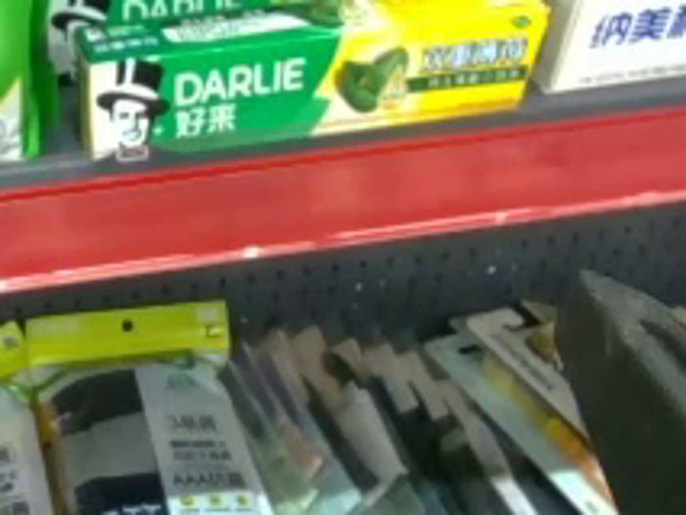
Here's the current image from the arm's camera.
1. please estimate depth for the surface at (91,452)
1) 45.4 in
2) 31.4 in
2)
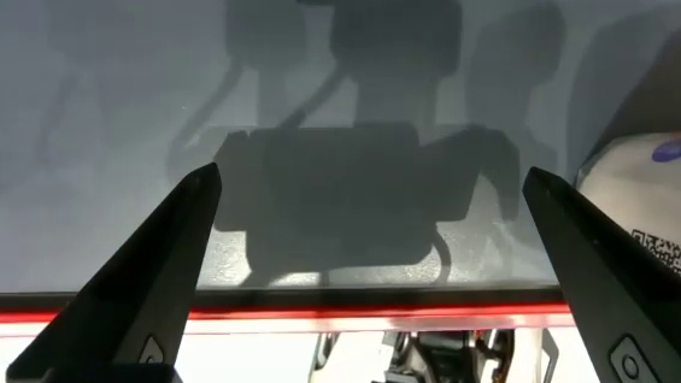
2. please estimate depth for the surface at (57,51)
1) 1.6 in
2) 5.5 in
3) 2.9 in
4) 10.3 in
2)
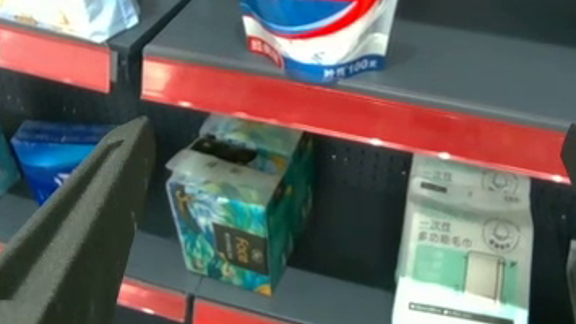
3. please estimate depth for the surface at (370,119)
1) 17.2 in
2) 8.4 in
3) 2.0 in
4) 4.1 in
1)
